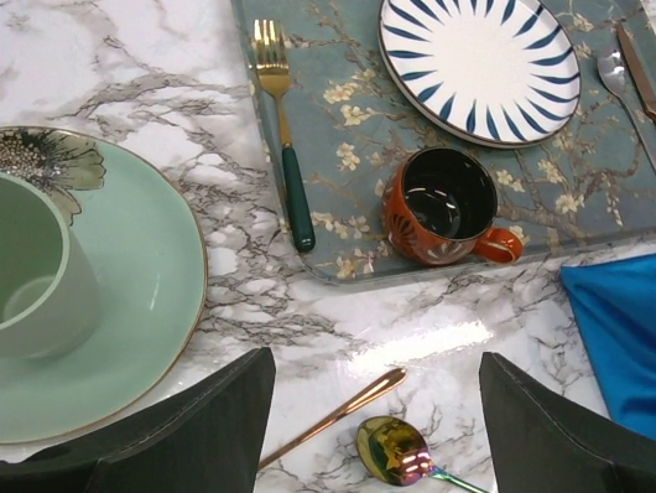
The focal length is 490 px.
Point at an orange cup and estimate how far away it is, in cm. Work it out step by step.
Location: (440, 197)
Edge pixels: (449, 148), (453, 262)
Size in the image = sqrt((453 - 449)**2 + (262 - 148)**2) = 114 px
True size ~ 8.3 cm
Distance = focal length * true size / size in the image = 490 * 8.3 / 114 = 35.7 cm
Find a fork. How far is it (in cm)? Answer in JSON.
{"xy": [269, 36], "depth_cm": 38.5}
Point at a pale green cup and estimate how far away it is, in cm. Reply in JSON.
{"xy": [40, 328], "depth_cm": 22.2}
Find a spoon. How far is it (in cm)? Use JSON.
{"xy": [392, 449], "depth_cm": 30.5}
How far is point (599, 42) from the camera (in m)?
0.52
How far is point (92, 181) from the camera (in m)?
0.32
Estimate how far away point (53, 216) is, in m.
0.22
